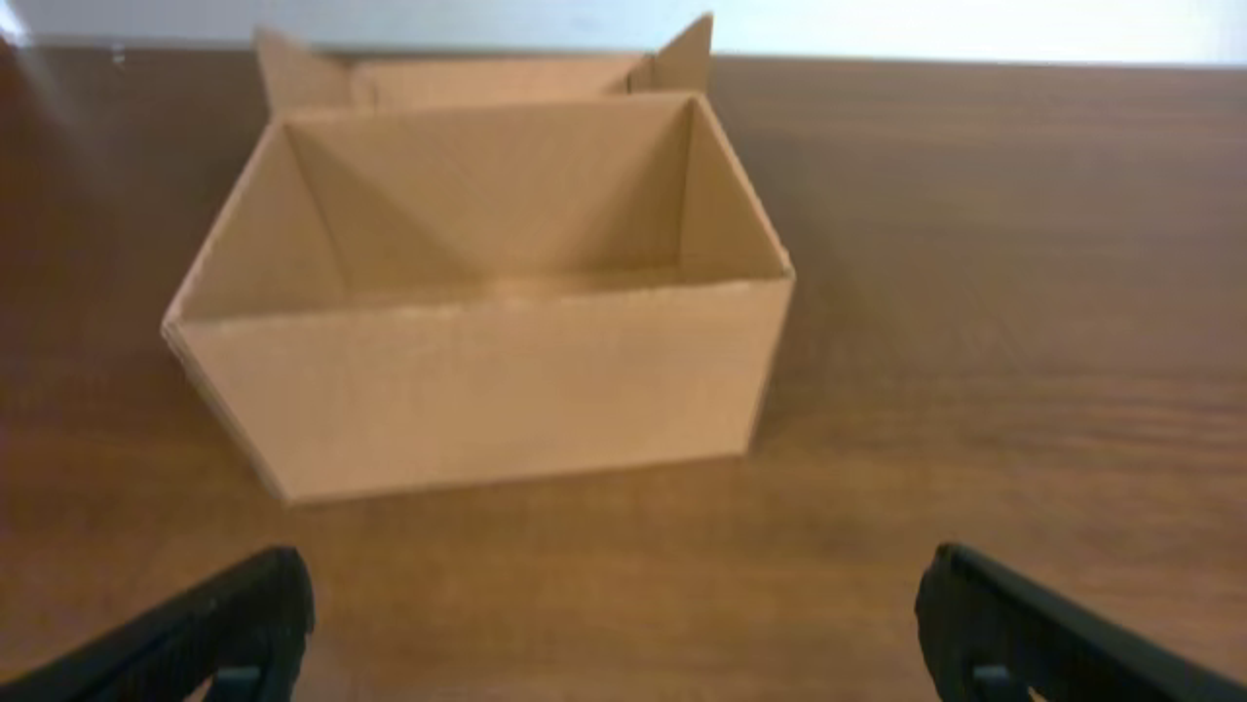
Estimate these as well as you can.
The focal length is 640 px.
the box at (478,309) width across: 195 millimeters
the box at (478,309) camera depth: 196 millimeters
